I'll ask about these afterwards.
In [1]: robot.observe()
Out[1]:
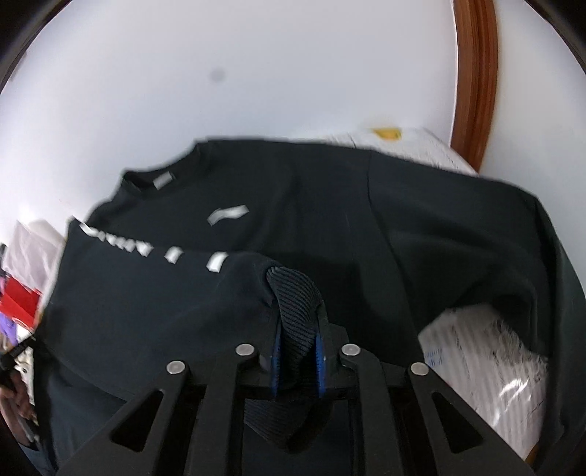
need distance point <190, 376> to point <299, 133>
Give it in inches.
14.2 inches
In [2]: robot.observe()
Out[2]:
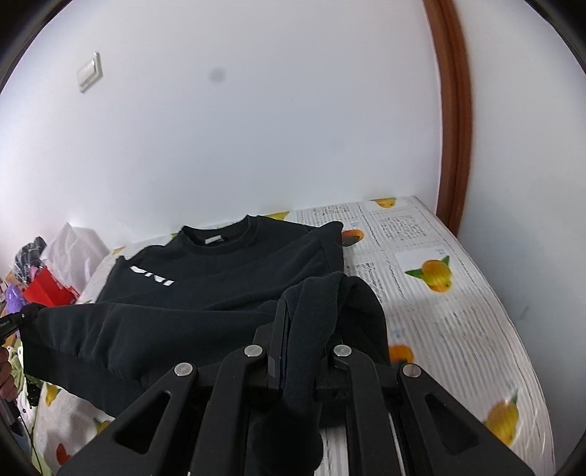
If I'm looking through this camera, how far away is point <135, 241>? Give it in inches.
21.2 inches
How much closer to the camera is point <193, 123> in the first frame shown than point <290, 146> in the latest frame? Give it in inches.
5.2 inches
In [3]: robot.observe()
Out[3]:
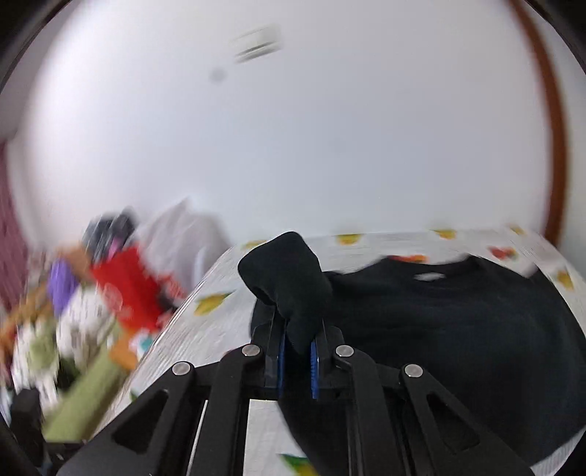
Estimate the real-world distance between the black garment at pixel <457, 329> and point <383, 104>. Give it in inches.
17.8 inches
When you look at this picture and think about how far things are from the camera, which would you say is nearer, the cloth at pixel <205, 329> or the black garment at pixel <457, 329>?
the black garment
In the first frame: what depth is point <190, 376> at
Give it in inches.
2.5 inches
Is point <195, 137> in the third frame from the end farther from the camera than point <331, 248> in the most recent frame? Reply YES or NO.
NO
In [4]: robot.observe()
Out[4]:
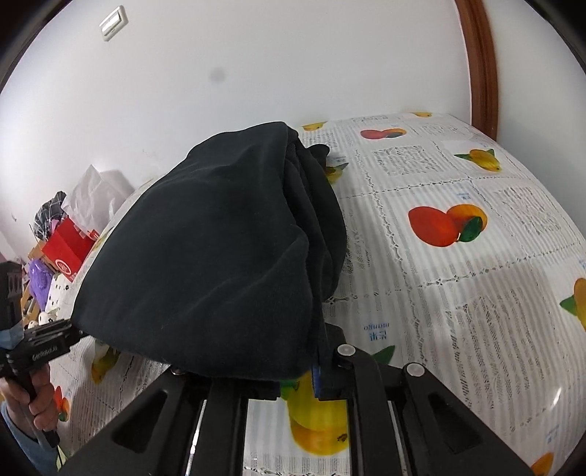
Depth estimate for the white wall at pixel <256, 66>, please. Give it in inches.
14.0 inches
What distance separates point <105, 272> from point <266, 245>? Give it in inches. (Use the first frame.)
9.2 inches
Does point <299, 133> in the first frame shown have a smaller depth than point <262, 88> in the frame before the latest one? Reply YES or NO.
YES
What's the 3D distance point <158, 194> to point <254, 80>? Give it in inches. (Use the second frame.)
13.5 inches
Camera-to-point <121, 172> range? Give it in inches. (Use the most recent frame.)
20.6 inches
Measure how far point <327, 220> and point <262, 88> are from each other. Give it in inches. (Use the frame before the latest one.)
14.4 inches
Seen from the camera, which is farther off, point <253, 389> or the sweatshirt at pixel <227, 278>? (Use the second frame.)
the sweatshirt at pixel <227, 278>
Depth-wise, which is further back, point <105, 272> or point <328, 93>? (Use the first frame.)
point <328, 93>
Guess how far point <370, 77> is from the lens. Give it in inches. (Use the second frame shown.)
13.2 inches
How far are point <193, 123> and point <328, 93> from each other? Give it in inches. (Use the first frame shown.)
8.4 inches
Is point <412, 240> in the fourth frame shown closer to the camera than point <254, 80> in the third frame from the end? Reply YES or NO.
YES
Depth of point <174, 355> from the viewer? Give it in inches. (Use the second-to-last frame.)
11.3 inches
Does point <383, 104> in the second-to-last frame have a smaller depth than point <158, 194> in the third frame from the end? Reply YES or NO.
YES
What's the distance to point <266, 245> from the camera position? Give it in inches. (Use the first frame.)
7.7 inches
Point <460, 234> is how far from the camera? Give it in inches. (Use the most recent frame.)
6.4 inches
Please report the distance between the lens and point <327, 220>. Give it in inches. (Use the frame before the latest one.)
21.9 inches
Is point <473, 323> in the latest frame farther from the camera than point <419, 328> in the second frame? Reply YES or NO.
NO
